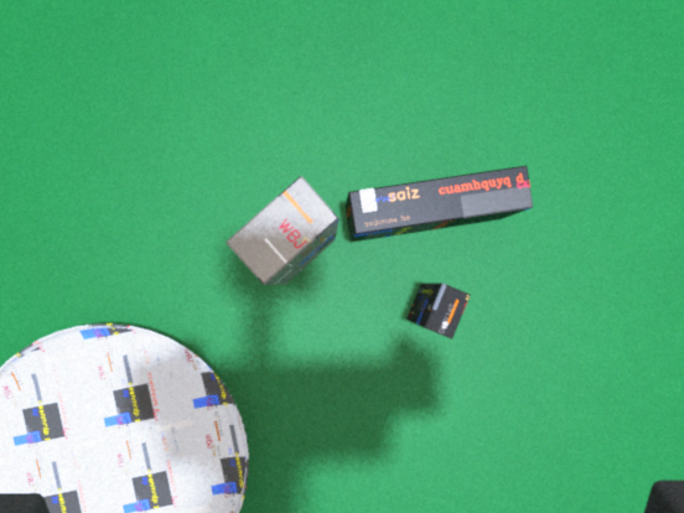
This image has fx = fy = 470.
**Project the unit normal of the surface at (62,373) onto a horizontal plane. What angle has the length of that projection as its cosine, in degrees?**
90 deg

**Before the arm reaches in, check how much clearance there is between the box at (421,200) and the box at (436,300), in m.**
0.033m

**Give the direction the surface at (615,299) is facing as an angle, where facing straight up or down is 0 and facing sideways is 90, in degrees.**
0 deg

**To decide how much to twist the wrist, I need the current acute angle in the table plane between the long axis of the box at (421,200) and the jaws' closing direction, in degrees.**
8 deg

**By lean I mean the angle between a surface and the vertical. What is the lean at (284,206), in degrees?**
90 deg

